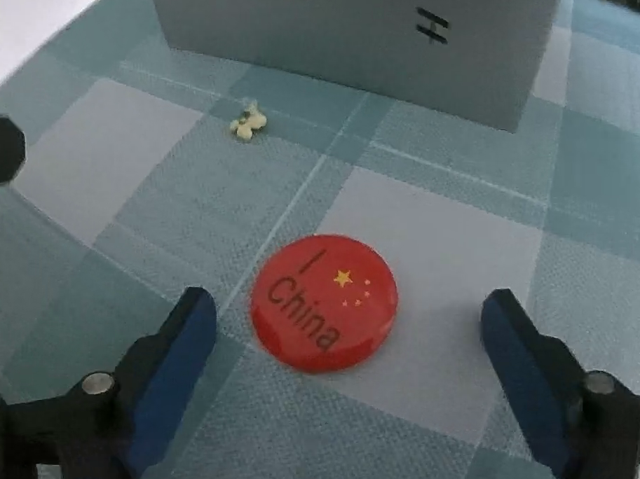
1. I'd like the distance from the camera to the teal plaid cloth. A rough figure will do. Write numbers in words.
fourteen centimetres
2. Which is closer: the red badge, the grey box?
the red badge
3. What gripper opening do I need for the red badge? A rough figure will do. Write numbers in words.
four centimetres
